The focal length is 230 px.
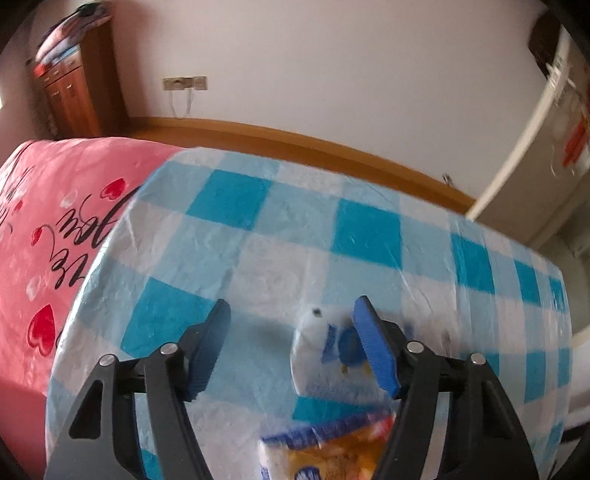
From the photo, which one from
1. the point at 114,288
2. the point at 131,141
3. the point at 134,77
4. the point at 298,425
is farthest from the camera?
the point at 134,77

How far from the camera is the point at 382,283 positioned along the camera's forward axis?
0.490ft

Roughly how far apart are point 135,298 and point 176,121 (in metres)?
1.60

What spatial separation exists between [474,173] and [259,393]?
4.881 ft

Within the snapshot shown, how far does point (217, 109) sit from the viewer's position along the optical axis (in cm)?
118.1

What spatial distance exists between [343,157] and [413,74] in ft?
2.06

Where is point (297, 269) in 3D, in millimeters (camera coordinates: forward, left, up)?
(149, -1, -19)

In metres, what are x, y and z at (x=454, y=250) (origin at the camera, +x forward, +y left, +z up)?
(0.174, -0.144, -0.009)

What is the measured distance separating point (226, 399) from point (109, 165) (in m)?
0.48

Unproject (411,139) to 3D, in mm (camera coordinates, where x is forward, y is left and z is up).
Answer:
(1027, -617, 533)

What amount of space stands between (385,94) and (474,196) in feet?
2.81

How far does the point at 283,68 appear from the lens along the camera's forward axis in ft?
3.00

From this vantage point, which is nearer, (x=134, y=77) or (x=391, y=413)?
(x=391, y=413)

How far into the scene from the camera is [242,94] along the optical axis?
1.08 meters

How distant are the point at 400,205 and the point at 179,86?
1.51 meters

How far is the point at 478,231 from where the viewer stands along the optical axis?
0.19m

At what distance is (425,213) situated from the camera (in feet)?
0.63

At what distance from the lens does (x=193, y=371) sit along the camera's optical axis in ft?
0.22

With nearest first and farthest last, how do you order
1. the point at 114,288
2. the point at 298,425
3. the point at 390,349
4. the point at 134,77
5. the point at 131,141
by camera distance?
the point at 390,349 → the point at 298,425 → the point at 114,288 → the point at 131,141 → the point at 134,77

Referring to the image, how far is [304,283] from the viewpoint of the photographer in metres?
0.14

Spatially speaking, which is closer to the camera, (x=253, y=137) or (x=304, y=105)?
(x=304, y=105)

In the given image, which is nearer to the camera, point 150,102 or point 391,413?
point 391,413

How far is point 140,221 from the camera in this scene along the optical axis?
6.08 inches
